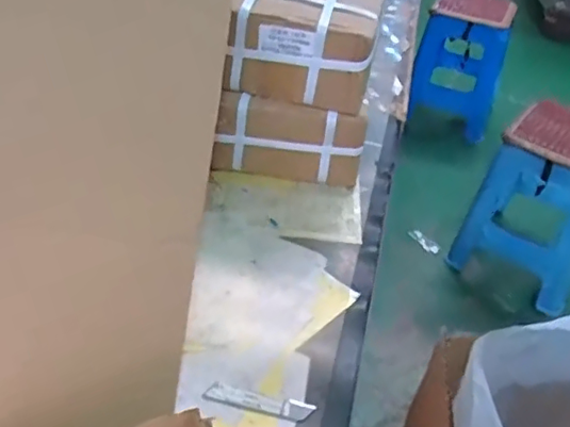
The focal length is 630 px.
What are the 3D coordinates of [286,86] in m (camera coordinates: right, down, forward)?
(0.001, -0.162, 0.807)

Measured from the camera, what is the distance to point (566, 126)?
66.32 inches

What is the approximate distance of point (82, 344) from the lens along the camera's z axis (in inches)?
21.53

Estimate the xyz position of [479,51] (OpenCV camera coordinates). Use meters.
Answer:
(0.691, -0.575, 2.260)

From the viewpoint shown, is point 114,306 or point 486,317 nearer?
point 114,306

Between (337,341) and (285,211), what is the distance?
0.711 ft

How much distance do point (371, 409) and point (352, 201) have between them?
76.5cm

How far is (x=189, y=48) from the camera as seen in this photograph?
0.571 metres

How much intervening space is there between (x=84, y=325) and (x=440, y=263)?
1.432 m

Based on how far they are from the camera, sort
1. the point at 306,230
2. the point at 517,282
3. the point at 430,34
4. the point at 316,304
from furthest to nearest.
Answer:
1. the point at 430,34
2. the point at 517,282
3. the point at 306,230
4. the point at 316,304

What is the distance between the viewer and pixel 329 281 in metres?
0.752

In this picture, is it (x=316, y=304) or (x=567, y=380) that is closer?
(x=567, y=380)

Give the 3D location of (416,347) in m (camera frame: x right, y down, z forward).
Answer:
(0.365, 0.374, 1.798)

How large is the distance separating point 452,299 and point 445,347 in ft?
4.407

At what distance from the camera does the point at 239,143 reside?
0.849 meters

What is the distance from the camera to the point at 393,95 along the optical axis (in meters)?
1.089

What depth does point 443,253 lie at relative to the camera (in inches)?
72.90

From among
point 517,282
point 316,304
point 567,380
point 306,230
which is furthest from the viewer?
point 517,282

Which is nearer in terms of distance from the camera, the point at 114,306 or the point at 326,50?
the point at 114,306

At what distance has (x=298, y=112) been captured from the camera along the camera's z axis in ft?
2.687

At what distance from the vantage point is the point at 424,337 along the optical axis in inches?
70.42

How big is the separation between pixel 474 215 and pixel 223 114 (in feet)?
3.704

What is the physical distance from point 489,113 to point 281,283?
1887 mm
